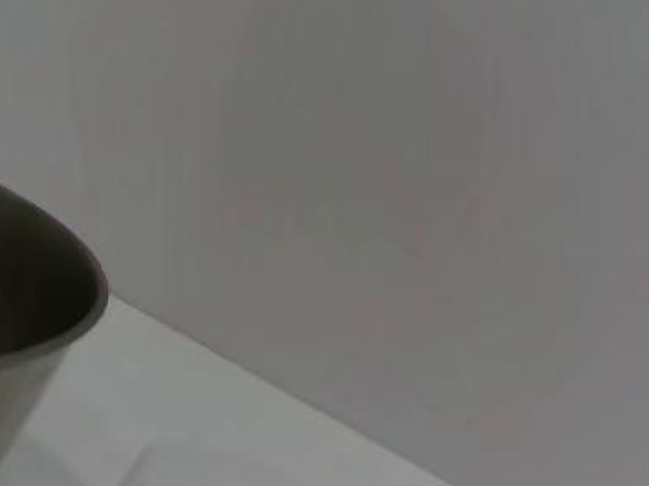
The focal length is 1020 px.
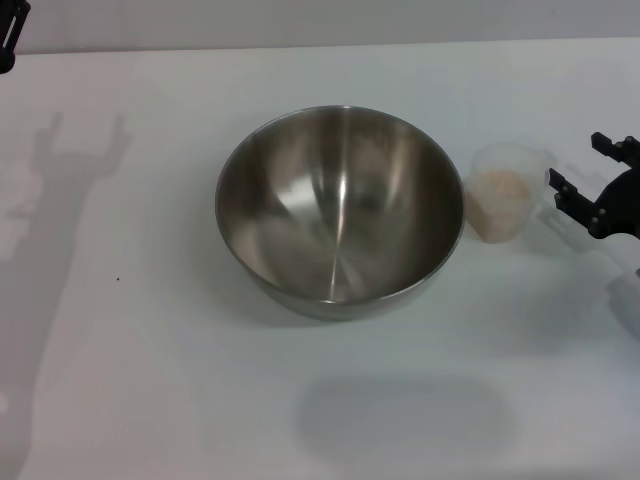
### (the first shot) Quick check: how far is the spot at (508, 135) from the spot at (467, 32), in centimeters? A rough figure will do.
around 5 centimeters

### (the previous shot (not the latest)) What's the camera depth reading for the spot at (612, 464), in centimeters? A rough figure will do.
around 43 centimeters

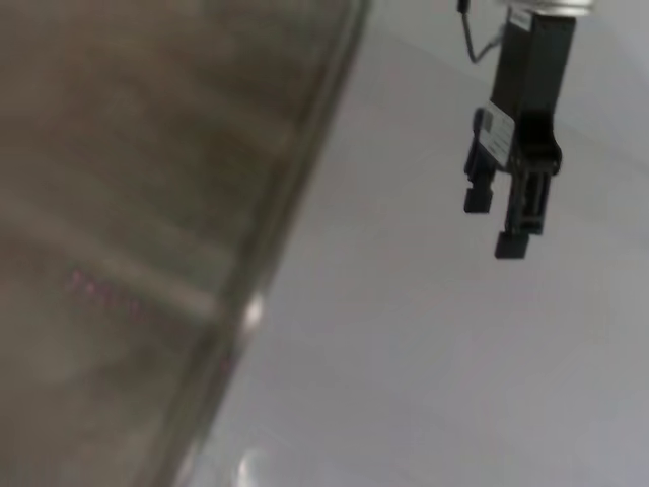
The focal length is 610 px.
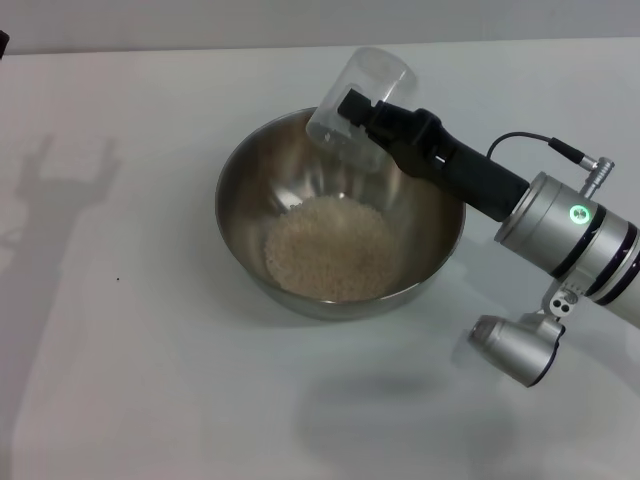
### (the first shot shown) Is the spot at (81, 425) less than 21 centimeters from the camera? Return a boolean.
false

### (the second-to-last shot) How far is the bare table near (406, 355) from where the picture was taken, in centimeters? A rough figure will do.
around 57 centimeters

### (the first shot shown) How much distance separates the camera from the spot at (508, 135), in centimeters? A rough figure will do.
around 44 centimeters

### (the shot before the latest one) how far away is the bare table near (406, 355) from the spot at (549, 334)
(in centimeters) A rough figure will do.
around 15 centimeters

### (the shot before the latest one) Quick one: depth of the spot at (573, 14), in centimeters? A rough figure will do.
around 36 centimeters

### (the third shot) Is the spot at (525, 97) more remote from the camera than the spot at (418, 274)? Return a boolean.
false

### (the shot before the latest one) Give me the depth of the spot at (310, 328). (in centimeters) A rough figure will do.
around 56 centimeters

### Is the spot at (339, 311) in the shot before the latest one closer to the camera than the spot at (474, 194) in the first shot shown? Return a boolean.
false

